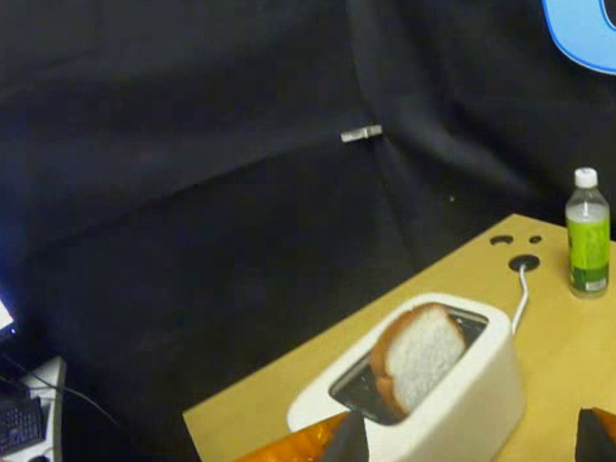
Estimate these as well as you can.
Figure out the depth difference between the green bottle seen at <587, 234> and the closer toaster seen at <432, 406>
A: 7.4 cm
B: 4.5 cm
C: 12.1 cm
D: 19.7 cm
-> D
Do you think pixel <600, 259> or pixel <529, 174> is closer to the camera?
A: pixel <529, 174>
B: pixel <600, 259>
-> B
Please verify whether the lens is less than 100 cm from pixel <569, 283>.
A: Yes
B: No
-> A
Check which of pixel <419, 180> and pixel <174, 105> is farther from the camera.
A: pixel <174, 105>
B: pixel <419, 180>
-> B
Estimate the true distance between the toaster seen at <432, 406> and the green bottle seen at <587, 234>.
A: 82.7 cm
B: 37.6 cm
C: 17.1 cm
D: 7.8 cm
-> B
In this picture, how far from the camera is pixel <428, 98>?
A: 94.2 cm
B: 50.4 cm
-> A
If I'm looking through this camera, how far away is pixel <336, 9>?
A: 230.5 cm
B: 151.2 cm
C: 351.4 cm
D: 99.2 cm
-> D
